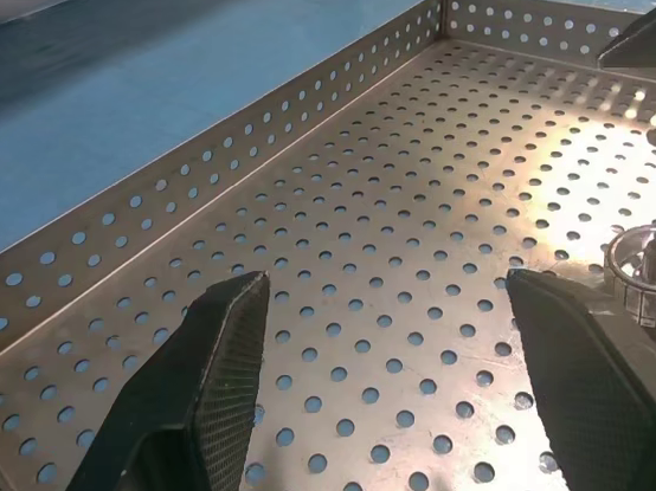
Input: camera to the point at (388, 475) distance pls
Output: About 14.7 centimeters from the camera.
Input: What's the camera depth reading for the point at (407, 378)?
Output: About 16.8 centimeters.
Input: Tell me: the point at (541, 354) or the point at (177, 211), which is nearer the camera?
Output: The point at (541, 354), it seems.
Input: What's the distance to the point at (520, 63) from the camera position?
Output: Maybe 33.5 centimeters.
Input: How far from the camera would you say the point at (277, 188) is?
Output: Close to 25.8 centimeters.
Input: Estimate how far from the lens the point at (598, 94) is.
Output: The camera is 29.4 centimeters from the point at (598, 94).
